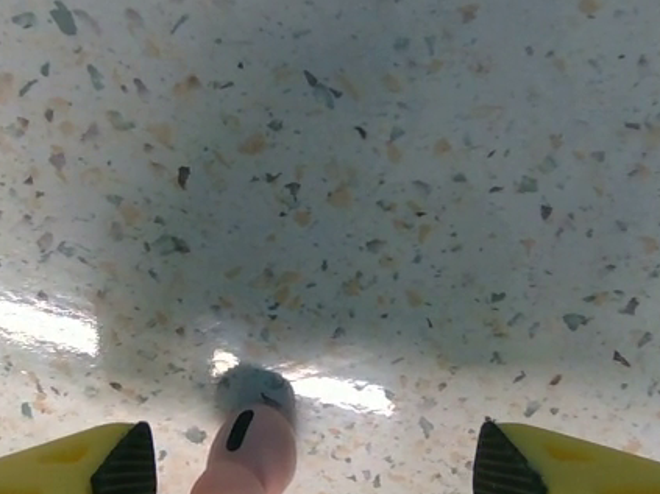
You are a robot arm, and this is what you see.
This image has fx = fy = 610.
Prompt: Find the distance between the salmon-pink earbud at <241, 460> and the camera. A rough figure will do.
Response: 0.10 m

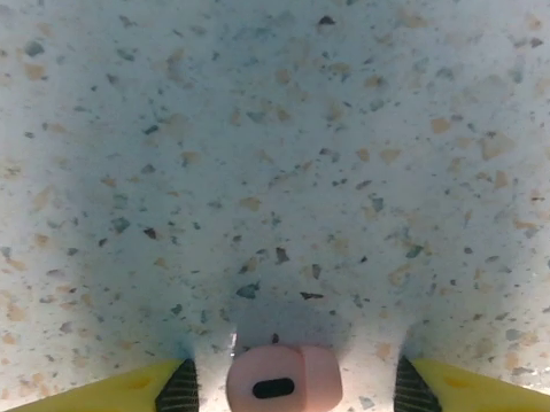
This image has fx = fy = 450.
Prompt: Find the distance between the speckled table at <264, 108> and the camera. A rough figure will do.
Response: 0.07 m

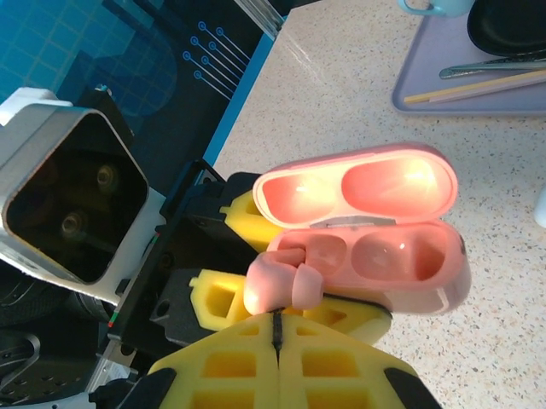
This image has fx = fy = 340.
Prompt: Find the distance between the salmon-pink charging case at <401, 260> and the camera. A rough figure will do.
Response: 0.10 m

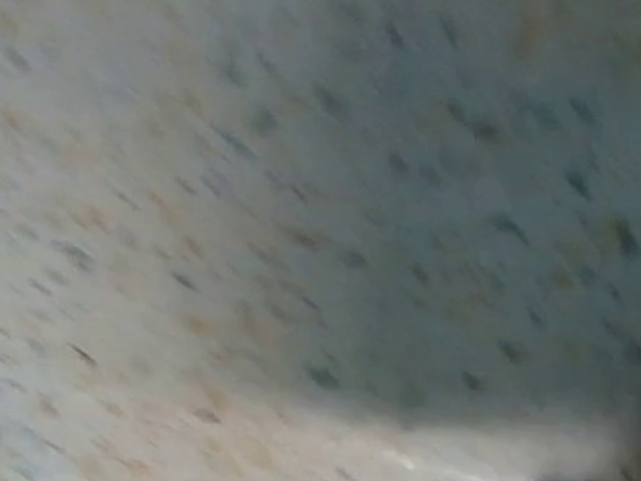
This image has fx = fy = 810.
Prompt: Find the distance between the surface at <635, 116> and the camera. A rough figure will do.
Response: 0.09 m

